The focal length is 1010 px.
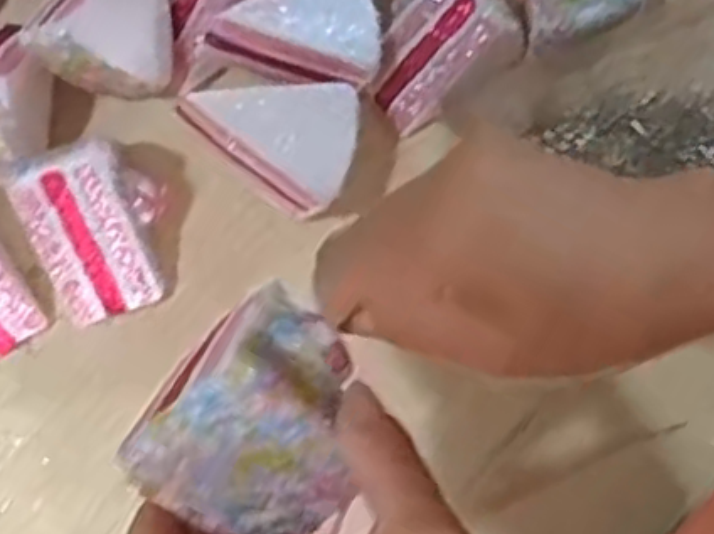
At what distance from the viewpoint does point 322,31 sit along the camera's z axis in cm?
52.5

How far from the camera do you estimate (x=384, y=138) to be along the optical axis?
22.44 inches

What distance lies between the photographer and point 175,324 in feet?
1.811

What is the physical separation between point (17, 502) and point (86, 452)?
0.042 m

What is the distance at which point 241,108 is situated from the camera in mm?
509

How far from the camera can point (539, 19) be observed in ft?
1.802

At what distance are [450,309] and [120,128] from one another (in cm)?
37.0

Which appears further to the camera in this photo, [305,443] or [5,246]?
[5,246]

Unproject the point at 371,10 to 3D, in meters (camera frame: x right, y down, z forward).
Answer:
(0.008, -0.140, 0.548)

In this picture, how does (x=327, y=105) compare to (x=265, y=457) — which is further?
(x=327, y=105)

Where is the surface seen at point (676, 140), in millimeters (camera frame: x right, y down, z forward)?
(183, -73, 565)

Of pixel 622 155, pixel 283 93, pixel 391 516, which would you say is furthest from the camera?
pixel 622 155

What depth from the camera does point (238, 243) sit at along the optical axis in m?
0.558

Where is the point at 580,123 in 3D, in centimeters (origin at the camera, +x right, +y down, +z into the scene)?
(12.8, -8.2, 56.9)

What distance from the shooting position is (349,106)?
0.527 m

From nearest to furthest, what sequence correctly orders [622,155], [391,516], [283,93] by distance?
[391,516] < [283,93] < [622,155]

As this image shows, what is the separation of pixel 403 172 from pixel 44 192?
0.641 feet

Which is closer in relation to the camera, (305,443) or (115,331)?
(305,443)

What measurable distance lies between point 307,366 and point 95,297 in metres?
0.261

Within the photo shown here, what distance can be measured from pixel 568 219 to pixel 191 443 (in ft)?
0.418

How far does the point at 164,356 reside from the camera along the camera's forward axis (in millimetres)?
547

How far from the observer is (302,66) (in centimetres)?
53.5

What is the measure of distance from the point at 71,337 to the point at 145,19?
0.570ft
